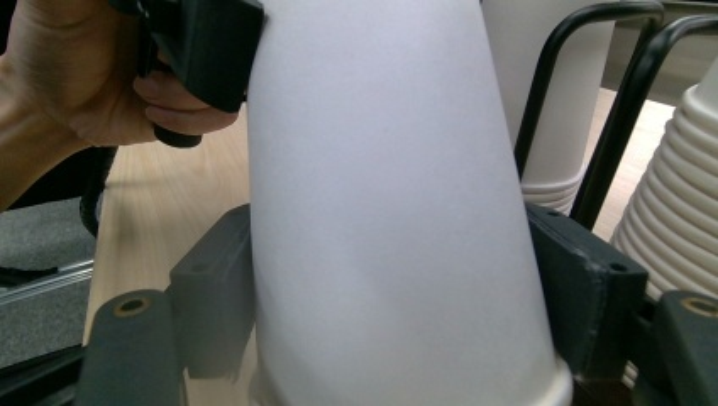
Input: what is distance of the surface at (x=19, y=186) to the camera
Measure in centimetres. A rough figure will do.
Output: 19 centimetres
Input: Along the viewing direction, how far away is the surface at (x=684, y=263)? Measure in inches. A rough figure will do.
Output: 4 inches
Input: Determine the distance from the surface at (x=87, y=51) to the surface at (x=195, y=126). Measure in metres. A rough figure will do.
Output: 0.05 metres
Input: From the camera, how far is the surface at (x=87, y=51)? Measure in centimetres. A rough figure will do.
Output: 14 centimetres
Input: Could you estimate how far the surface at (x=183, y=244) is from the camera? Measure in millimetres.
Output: 223 millimetres
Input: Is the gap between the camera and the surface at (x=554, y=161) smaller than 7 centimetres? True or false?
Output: False
